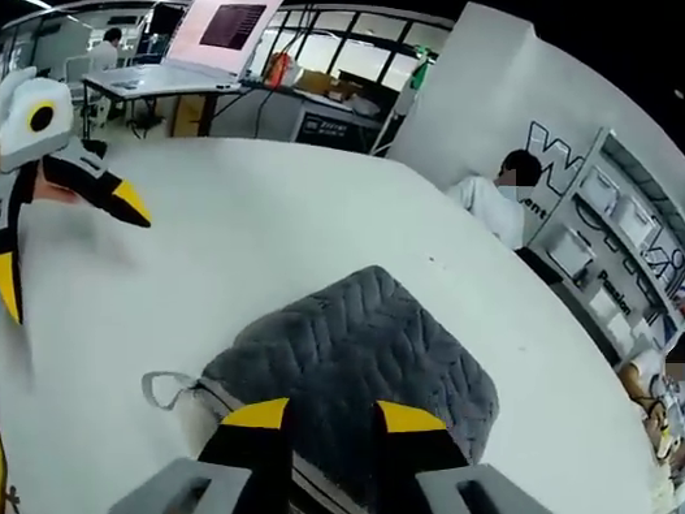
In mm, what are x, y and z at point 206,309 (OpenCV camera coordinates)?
(-118, 44, 213)

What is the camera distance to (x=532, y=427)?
24.5 centimetres

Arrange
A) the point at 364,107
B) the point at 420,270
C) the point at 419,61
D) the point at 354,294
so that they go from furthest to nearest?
the point at 364,107 → the point at 419,61 → the point at 420,270 → the point at 354,294

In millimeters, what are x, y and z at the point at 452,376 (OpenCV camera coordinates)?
(79, 84, 170)

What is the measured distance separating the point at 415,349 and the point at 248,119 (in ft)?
6.298

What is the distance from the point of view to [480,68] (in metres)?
1.829

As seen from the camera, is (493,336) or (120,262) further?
(493,336)

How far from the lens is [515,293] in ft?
1.806

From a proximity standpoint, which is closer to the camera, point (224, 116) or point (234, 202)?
point (234, 202)

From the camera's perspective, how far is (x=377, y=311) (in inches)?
7.68

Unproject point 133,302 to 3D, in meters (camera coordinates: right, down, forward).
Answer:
(-0.177, 0.036, 0.180)

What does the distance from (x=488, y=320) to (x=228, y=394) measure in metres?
0.409

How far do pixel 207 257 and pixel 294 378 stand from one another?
0.594 ft

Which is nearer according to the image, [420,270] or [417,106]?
[420,270]

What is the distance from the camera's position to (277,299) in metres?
0.258

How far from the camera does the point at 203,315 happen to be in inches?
8.15

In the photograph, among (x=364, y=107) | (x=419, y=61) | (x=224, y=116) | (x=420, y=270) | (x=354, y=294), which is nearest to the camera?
(x=354, y=294)

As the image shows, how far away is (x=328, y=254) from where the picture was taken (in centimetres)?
35.1

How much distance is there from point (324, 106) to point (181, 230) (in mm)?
2013

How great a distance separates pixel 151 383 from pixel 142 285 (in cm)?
9.5

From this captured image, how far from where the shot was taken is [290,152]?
24.27 inches

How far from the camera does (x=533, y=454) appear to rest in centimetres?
20.8

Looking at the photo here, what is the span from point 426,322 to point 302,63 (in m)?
5.107
